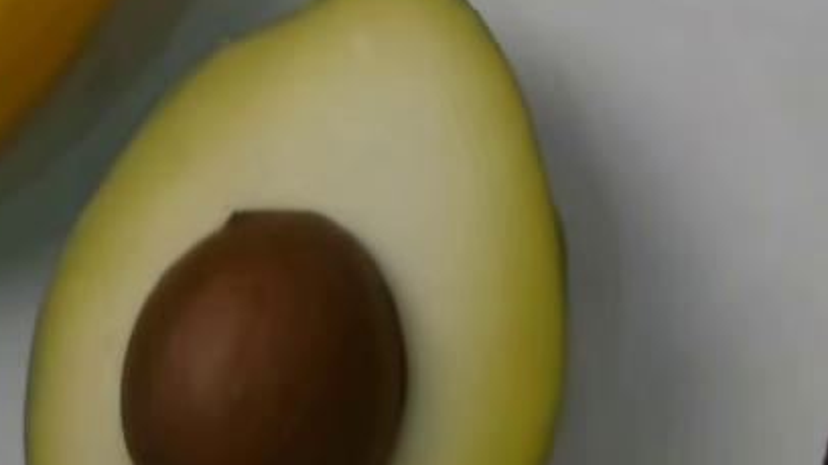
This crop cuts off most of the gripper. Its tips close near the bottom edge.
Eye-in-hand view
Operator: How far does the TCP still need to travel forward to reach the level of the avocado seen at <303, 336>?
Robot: About 0.011 metres
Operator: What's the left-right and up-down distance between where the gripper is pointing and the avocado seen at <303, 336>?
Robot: Left 0.003 metres / up 0.007 metres
